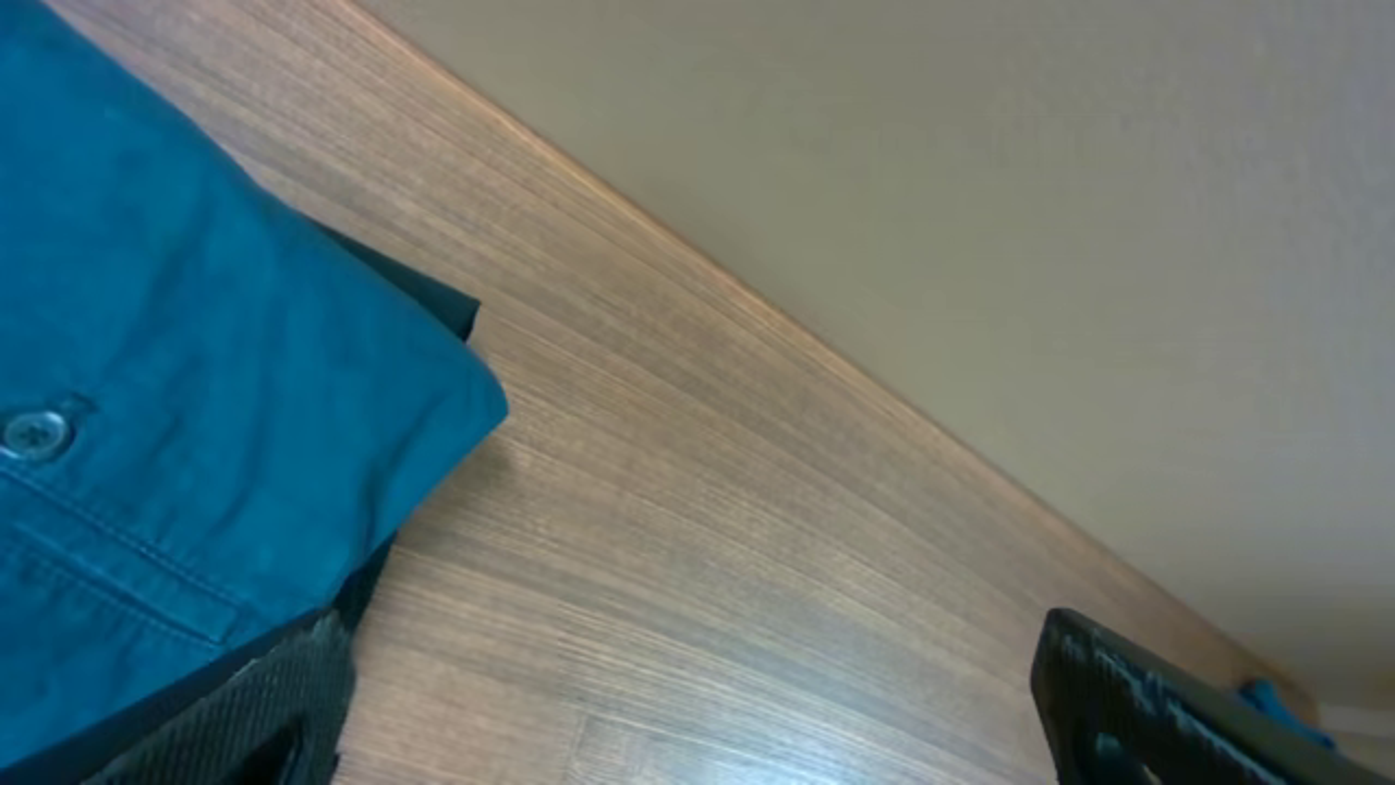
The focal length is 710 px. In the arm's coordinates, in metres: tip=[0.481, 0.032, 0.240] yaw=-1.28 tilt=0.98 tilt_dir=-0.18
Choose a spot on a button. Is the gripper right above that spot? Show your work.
Button: pixel (35, 435)
Where the gripper would land: (349, 656)
Offset right in the picture ≈ -0.102 m
Offset up in the picture ≈ 0.053 m
Picture right, in the arm's axes = (cos(yaw), sin(yaw)) = (cos(-1.28), sin(-1.28)) = (0.287, -0.958)
Picture up, in the arm's axes = (-sin(yaw), cos(yaw)) = (0.958, 0.287)
Move = offset right · picture right + offset up · picture up = -0.102 · (0.287, -0.958) + 0.053 · (0.958, 0.287) = (0.022, 0.113) m
New position = tip + move = (0.481, 0.032) + (0.022, 0.113) = (0.503, 0.145) m
Distance to move = √(0.022² + 0.113²) = 0.115 m
Lined up (within 0.02 m)? 0.115 ≥ 0.02, so no
